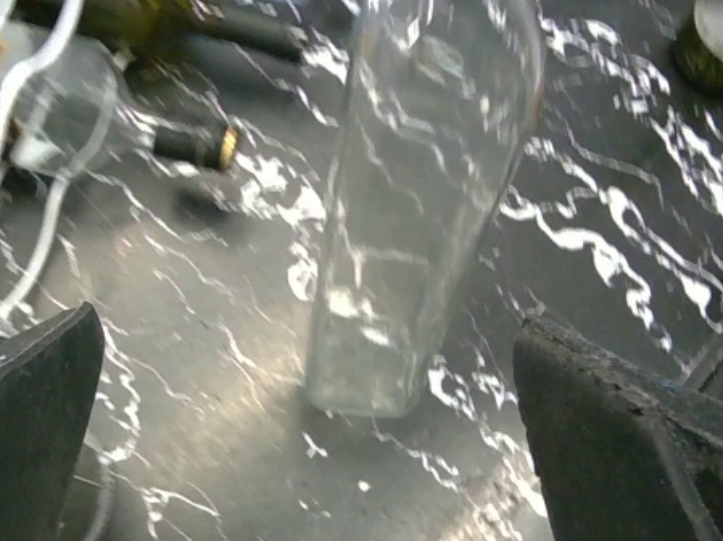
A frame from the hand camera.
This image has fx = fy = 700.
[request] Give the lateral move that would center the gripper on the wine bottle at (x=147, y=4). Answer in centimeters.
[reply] left by 10.1 centimeters
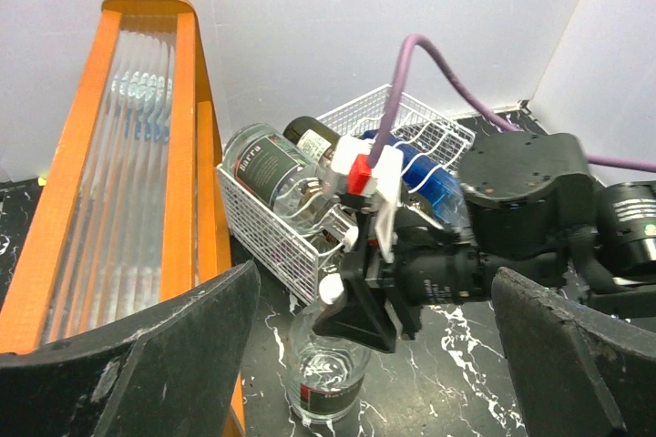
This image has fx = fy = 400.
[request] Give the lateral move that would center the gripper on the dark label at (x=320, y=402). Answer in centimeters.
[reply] left by 6.1 centimeters
